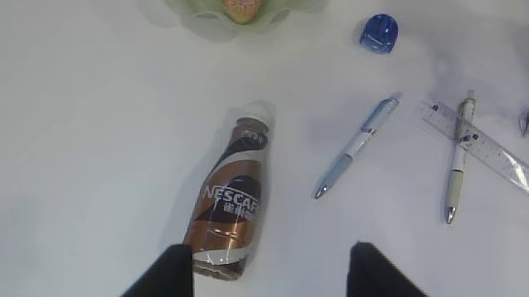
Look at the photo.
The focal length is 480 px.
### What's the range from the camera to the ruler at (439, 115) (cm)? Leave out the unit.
50.4

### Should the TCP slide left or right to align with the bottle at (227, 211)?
left

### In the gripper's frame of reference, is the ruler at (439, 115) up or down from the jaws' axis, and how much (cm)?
7.1 down

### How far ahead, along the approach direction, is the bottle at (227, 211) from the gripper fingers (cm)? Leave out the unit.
25.8

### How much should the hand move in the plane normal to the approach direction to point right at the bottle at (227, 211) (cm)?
3.3 left / 11.9 down

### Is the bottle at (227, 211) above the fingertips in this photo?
yes

